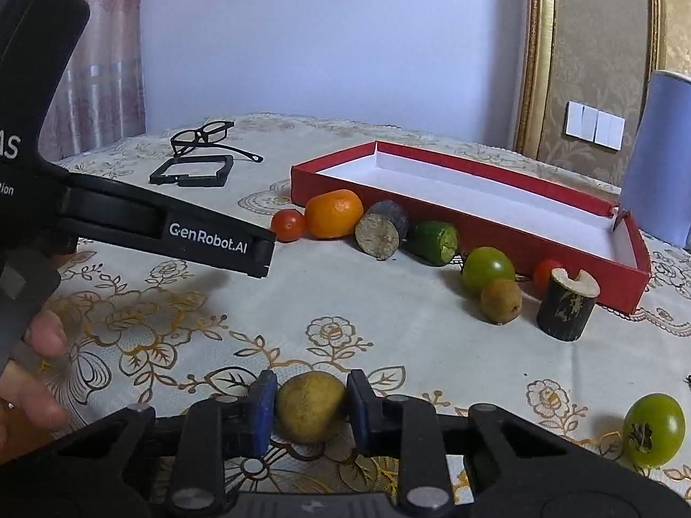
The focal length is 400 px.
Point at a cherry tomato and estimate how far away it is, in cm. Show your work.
Location: (287, 223)
Edges: (270, 225), (305, 225)
Span in the image = 305 − 270 = 35 px
Actual span ≈ 2.6 cm
Distance from the camera = focal length × actual span ÷ span in the image = 400 × 2.6 ÷ 35 = 29.7 cm
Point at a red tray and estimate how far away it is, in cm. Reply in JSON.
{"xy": [534, 218], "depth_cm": 36.9}
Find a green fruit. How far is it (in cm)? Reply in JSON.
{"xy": [486, 264], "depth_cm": 23.0}
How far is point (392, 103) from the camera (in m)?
1.025
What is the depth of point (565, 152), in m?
0.844
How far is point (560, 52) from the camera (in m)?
0.730
